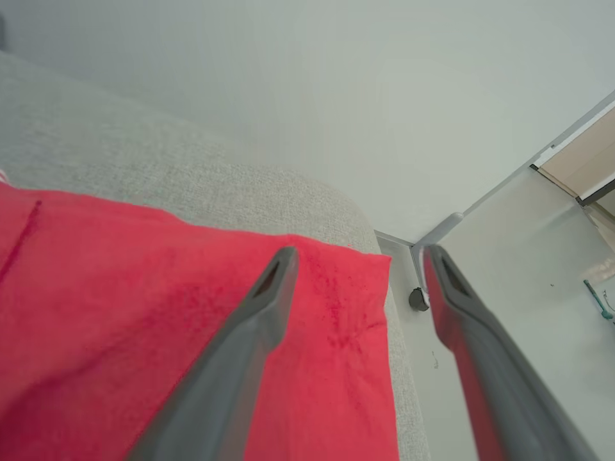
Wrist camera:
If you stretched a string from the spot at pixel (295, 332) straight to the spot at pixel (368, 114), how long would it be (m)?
Approximately 0.515 m.
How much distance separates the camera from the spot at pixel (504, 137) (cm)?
Approximately 60.5 cm.
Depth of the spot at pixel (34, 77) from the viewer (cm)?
Approximately 24.7 cm.
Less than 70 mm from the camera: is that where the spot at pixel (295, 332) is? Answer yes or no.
No.
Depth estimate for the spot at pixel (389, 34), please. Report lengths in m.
Approximately 0.468 m.
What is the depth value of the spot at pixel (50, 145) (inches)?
Approximately 8.4 in.
